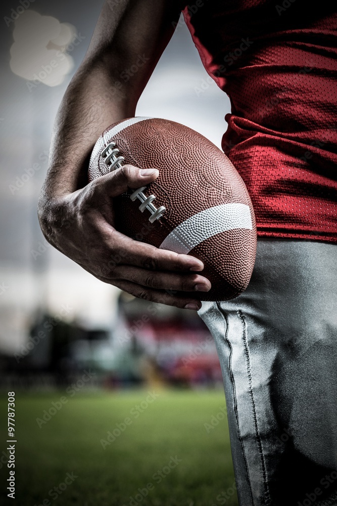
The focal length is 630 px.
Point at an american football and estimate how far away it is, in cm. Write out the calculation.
Pixel: (182, 199)
Opposite edges: (115, 123), (250, 275)
Apparent size = √((250 - 115)² + (275 - 123)²) = 203 px
Real size ≈ 24.5 cm
Distance = focal length · real size / apparent size = 630 · 24.5 / 203 = 76.0 cm
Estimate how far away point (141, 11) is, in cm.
85.2
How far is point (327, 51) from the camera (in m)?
0.753
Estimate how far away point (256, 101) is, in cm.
78.8
